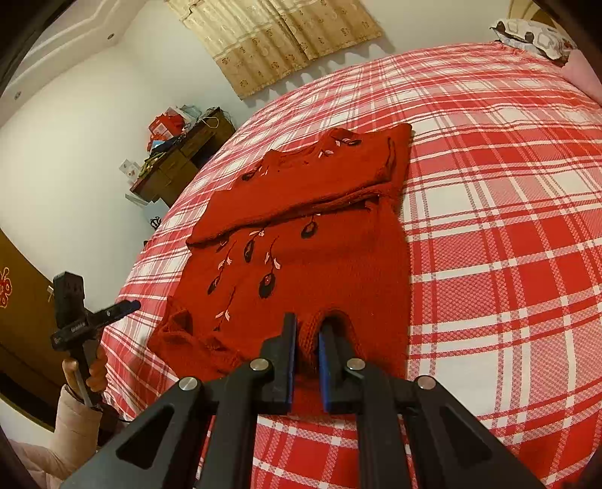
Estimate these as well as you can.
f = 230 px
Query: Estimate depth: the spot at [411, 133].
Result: 269 mm
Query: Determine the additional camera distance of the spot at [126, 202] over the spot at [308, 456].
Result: 1541 mm
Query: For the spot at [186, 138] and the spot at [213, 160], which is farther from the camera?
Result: The spot at [186, 138]
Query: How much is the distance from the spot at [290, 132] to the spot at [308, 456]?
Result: 609 mm
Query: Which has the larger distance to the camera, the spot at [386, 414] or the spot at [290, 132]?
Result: The spot at [290, 132]
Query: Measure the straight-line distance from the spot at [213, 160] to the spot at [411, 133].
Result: 815 mm
